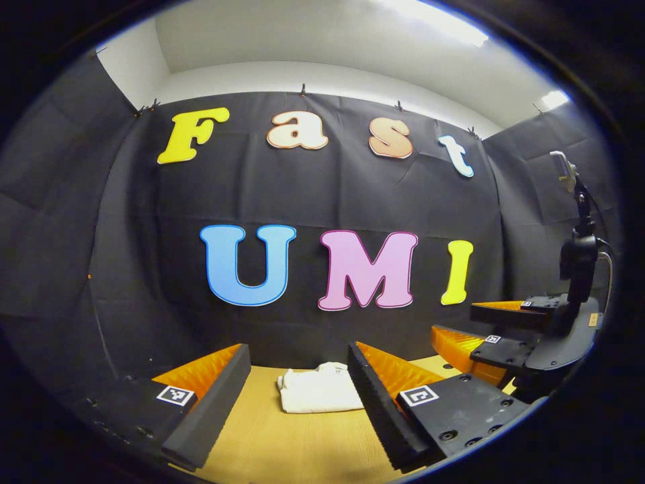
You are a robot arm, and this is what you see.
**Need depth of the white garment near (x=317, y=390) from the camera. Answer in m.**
0.521

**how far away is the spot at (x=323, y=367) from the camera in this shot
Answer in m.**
0.684

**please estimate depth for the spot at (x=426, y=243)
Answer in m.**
0.762

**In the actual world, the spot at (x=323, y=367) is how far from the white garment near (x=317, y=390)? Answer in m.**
0.164

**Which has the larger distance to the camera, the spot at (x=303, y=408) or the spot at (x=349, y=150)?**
spot at (x=349, y=150)

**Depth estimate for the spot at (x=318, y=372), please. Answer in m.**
0.660

